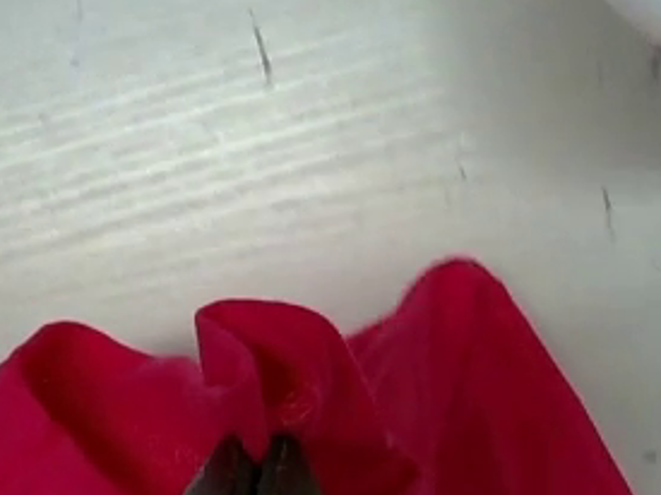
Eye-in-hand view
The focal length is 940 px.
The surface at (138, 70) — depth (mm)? Approximately 261 millimetres.
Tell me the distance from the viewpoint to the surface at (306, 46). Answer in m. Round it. Approximately 0.26 metres.
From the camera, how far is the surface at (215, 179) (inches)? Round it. Approximately 10 inches.
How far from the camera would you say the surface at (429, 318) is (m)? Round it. Approximately 0.26 metres.
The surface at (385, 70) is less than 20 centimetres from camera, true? No.
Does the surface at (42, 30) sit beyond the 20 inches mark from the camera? No.
